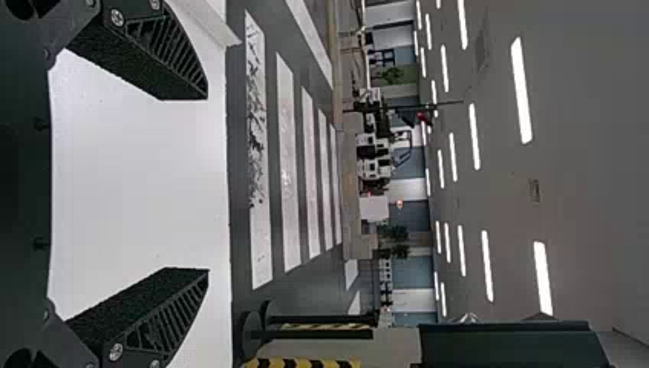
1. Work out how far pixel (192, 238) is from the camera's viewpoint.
about 1.9 feet
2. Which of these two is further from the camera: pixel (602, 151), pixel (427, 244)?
pixel (427, 244)
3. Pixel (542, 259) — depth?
about 12.1 feet
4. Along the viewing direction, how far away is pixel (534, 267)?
about 13.1 feet
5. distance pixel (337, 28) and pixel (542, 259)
about 19.2 feet
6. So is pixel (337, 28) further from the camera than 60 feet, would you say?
nope
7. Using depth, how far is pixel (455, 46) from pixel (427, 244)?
about 32.8 feet
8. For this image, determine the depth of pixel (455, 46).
about 24.8 feet
